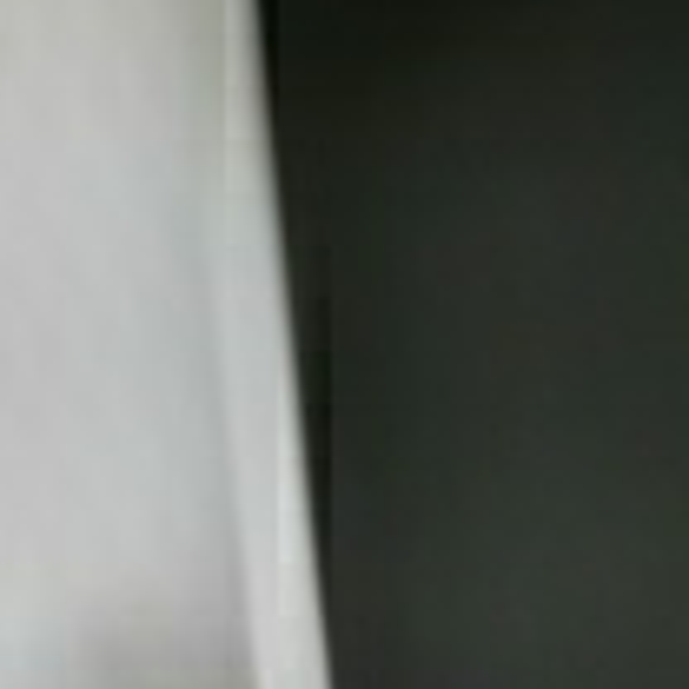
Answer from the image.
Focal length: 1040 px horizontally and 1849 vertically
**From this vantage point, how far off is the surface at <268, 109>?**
About 129 mm.

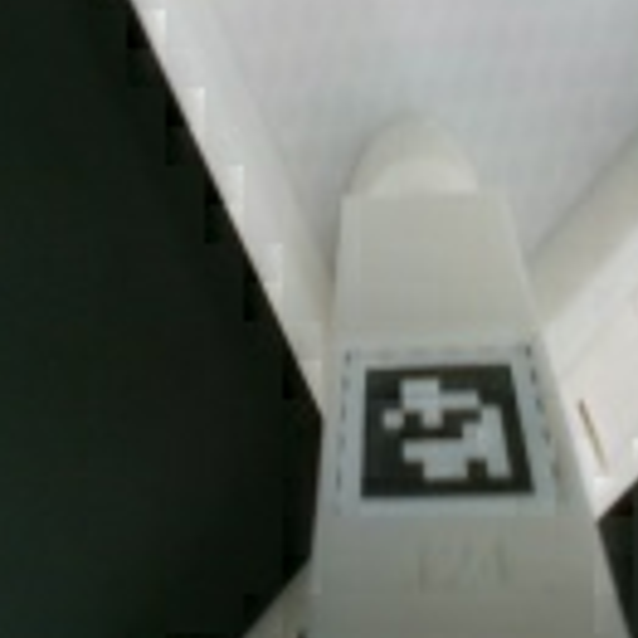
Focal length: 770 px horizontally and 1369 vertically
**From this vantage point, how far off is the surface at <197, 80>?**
About 152 mm.

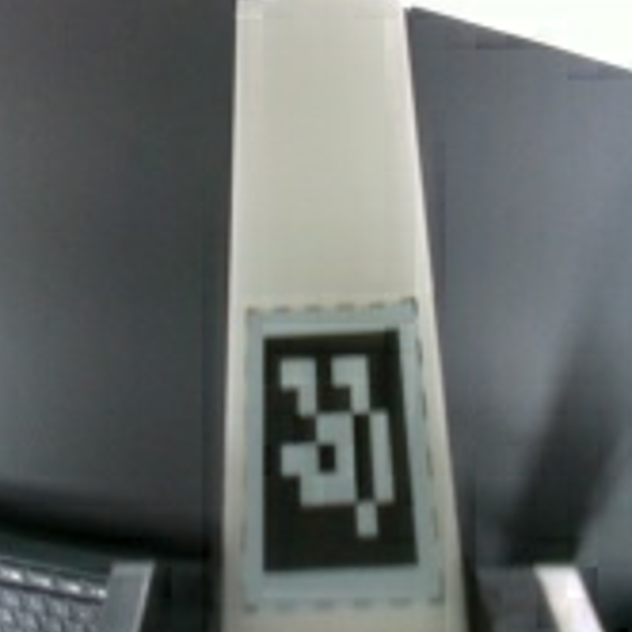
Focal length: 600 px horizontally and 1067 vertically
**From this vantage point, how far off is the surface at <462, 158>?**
About 288 mm.

